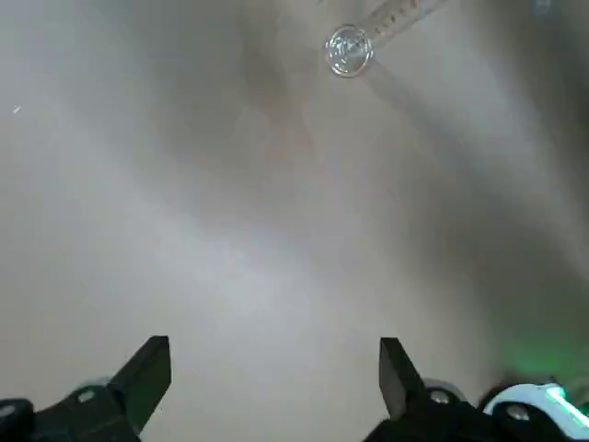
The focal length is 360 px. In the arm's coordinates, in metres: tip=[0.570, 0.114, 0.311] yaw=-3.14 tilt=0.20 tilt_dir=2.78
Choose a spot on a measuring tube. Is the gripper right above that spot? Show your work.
Measuring tube: at (351, 46)
Going straight down, the gripper lands at: (248, 218)
Error right in the picture ≈ 0.131 m
Error up in the picture ≈ 0.211 m
Picture right, in the arm's axes = (cos(yaw), sin(yaw)) = (cos(-3.14), sin(-3.14)) = (-1.000, -0.002)
Picture up, in the arm's axes = (-sin(yaw), cos(yaw)) = (0.002, -1.000)
Move = error right × picture right + error up × picture up = 0.131 × (-1.000, -0.002) + 0.211 × (0.002, -1.000) = (-0.131, -0.211) m
Target = tip + move = (0.570, 0.114) + (-0.131, -0.211) = (0.439, -0.097) m
Distance to move = √((-0.131)² + (-0.211)²) = 0.248 m
Lined up (within 0.02 m)? 0.248 ≥ 0.02, so no
